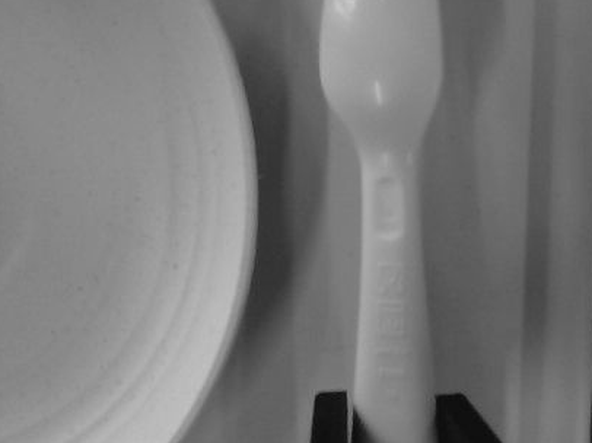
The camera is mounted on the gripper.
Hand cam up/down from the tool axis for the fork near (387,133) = up
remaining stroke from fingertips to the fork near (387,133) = 1.3 cm
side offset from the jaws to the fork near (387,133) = 0.2 cm to the left
